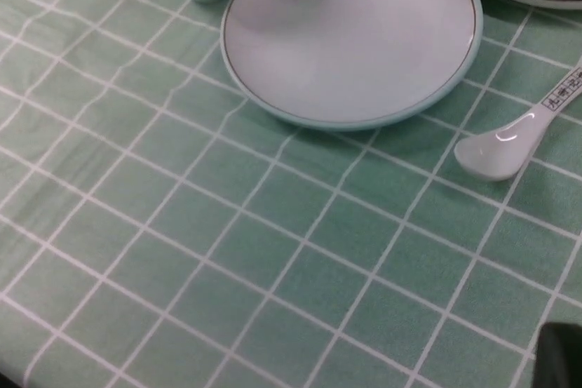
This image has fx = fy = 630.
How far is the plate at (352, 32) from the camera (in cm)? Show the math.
True span ~ 18.1 cm
Edges: (221, 34), (481, 34)
Apparent span = 481 - 221 = 260 px
Distance = focal length * true span / apparent span = 630 * 18.1 / 260 = 43.9 cm
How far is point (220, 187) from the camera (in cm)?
41.3
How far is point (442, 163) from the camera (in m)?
0.409
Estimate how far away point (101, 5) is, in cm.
50.2
